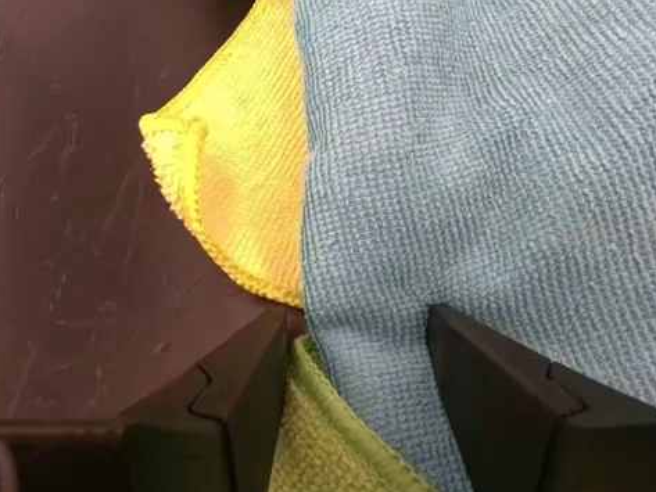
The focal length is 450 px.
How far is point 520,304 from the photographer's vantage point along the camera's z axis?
0.103 m

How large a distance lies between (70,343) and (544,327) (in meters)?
0.125

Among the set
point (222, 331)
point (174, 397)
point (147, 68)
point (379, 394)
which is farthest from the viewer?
point (147, 68)

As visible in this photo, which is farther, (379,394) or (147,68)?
(147,68)

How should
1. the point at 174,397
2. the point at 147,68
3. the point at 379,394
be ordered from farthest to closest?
the point at 147,68 > the point at 379,394 > the point at 174,397

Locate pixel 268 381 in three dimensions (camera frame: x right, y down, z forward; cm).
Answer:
(-1.1, 2.5, 8.1)

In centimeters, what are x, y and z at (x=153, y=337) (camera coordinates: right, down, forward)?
(-4.8, 2.5, 12.3)

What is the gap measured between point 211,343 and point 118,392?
2.8 centimetres

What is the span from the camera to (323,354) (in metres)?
0.104

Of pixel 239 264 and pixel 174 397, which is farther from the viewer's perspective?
pixel 239 264

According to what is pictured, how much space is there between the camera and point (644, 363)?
0.319ft

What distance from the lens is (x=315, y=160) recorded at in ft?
0.358

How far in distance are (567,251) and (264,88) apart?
0.296ft

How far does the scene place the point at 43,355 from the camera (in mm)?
124

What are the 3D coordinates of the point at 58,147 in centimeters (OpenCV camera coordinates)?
(-9.0, -3.3, 14.7)

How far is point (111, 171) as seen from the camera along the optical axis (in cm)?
14.2

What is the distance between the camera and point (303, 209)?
0.354 feet

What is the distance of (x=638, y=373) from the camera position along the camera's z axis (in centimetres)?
9.7

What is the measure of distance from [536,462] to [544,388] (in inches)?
0.41

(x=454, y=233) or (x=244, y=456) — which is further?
(x=454, y=233)

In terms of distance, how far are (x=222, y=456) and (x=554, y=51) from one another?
119 millimetres

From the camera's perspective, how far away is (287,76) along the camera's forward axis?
128mm
